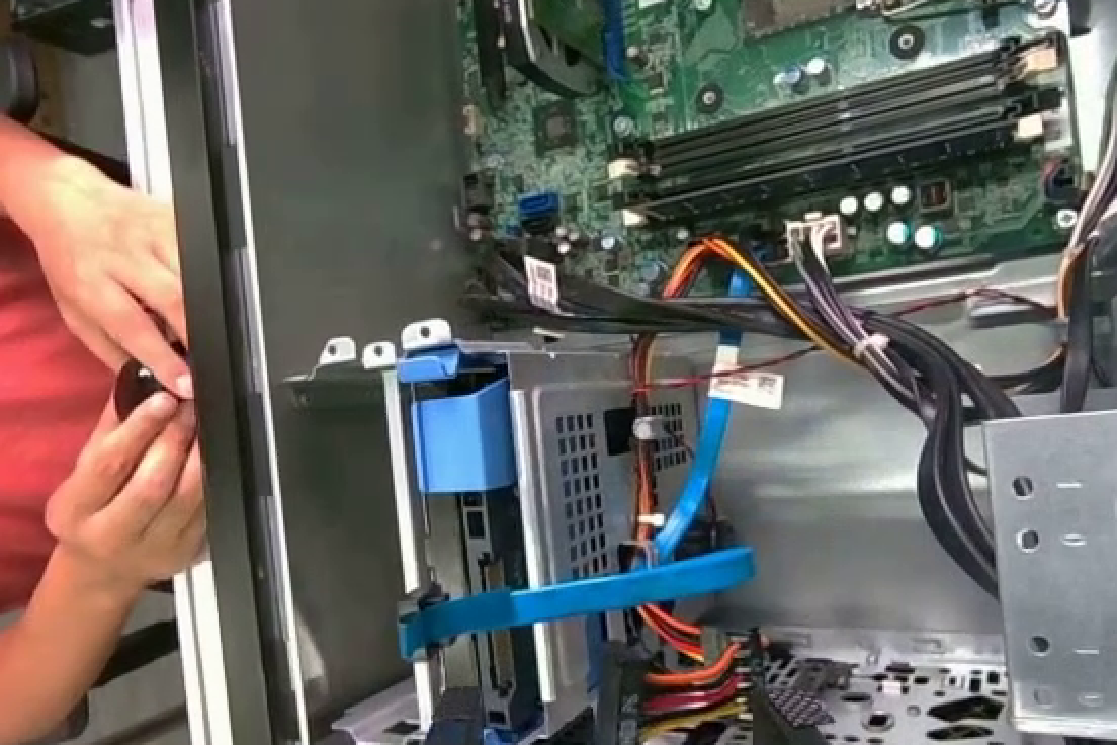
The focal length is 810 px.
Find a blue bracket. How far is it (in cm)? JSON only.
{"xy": [711, 571], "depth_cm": 19.0}
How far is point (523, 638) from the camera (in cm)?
22.9
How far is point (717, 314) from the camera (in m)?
0.270
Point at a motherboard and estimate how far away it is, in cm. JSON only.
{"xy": [751, 75], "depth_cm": 31.7}
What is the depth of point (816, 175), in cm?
28.3
